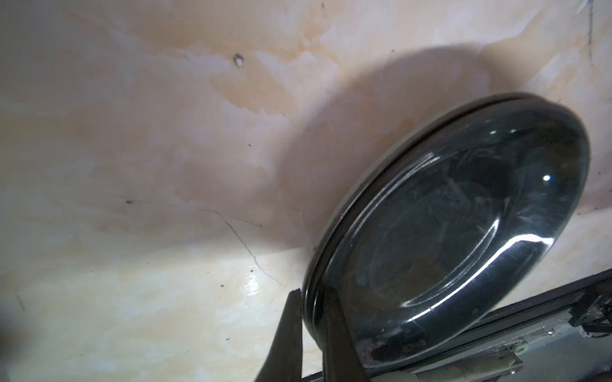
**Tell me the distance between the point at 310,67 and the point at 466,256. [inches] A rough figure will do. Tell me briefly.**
Approximately 6 in.

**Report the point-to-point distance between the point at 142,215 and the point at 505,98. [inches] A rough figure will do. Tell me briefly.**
Around 6 in.

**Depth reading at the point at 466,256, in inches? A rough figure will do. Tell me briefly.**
Looks like 5 in.

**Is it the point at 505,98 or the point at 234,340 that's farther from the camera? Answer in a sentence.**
It's the point at 234,340.

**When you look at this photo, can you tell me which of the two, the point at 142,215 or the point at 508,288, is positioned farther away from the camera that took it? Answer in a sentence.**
The point at 508,288 is the farther one.

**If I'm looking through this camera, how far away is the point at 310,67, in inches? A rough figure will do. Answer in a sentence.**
It's 3 in away.

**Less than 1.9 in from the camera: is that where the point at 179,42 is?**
Nope

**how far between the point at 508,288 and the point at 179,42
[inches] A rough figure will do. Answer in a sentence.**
I'd say 9 in.

